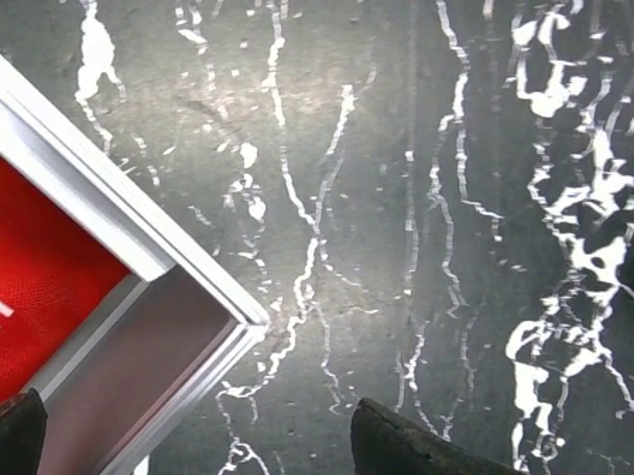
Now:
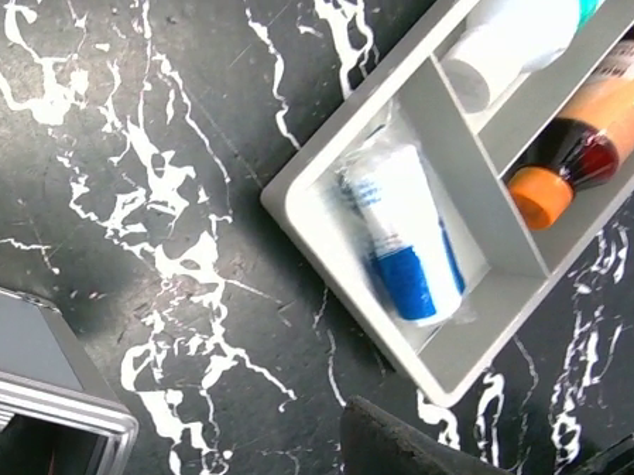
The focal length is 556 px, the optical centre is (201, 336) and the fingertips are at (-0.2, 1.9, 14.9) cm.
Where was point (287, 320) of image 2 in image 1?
out of view
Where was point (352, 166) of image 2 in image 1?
out of view
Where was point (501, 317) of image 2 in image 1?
out of view
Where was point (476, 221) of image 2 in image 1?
out of view
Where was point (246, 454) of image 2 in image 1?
[575, 447]
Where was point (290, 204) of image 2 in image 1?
out of view
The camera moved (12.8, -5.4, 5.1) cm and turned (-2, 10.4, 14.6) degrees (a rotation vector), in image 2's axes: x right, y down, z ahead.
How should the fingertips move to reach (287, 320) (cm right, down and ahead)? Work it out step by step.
In image 1: out of view, so can't triangulate
Depth by eye ~ 26.1 cm
Right of the camera = (x - centre x) * depth / focal length = (287 - 201) * 26.1 / 556 = 4.0 cm
Down from the camera = (y - centre y) * depth / focal length = (320 - 336) * 26.1 / 556 = -0.8 cm
Offset = (right, down, depth) - fingertips = (4.0, -0.8, 26.1) - (-0.2, 1.9, 14.9) = (4.2, -2.7, 11.2) cm
Between the fingers? no
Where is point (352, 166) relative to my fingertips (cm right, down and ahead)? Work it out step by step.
In image 1: out of view, so can't triangulate
Depth by eye ~ 23.3 cm
Right of the camera = (x - centre x) * depth / focal length = (352 - 201) * 23.3 / 556 = 6.3 cm
Down from the camera = (y - centre y) * depth / focal length = (166 - 336) * 23.3 / 556 = -7.1 cm
Offset = (right, down, depth) - fingertips = (6.3, -7.1, 23.3) - (-0.2, 1.9, 14.9) = (6.5, -9.0, 8.4) cm
Between the fingers? no
